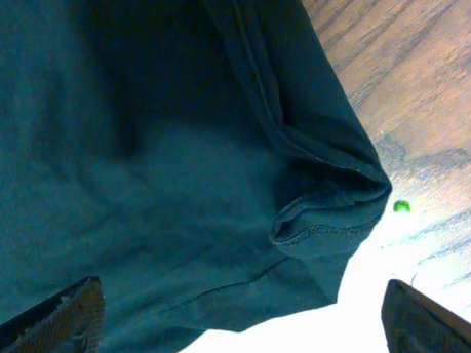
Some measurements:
Prompt: Am I to the right of the black garment at (147, 154), meaning I should slide left? (Y/N)
Response: Y

Prompt: Still short of the black garment at (147, 154) after the jaws advance 5 inches straight ahead? (Y/N)
Response: N

